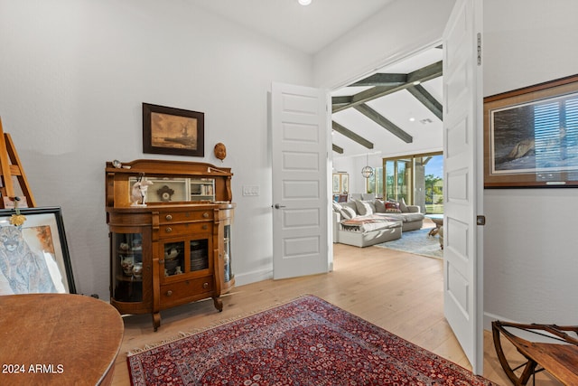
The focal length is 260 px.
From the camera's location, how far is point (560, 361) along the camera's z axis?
120 centimetres

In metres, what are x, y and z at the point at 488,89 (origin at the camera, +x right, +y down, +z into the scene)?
(1.60, -0.83, 2.10)

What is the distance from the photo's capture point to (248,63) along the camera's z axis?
124 inches

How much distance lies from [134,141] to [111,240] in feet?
3.03

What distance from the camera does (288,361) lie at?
1.65 metres

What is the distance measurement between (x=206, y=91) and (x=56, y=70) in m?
1.24

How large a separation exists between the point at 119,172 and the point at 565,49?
3.49 metres

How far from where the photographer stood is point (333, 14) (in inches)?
114

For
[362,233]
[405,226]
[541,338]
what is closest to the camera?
[541,338]

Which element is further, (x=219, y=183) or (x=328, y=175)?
(x=328, y=175)

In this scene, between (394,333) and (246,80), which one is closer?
(394,333)

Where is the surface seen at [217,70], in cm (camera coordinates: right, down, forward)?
(-81, -138, 293)

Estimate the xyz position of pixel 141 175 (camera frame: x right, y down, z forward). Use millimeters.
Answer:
(-1384, -161, 2443)

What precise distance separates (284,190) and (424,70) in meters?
4.09

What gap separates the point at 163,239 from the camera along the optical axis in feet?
6.98

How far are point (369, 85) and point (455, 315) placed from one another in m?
4.56

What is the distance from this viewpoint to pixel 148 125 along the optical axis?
251cm

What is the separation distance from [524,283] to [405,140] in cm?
810

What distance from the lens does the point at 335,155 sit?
12367 millimetres

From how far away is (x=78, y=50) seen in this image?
221 centimetres

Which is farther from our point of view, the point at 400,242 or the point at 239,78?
the point at 400,242

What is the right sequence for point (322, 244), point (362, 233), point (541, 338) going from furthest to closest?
point (362, 233)
point (322, 244)
point (541, 338)

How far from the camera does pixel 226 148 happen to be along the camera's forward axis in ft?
9.80
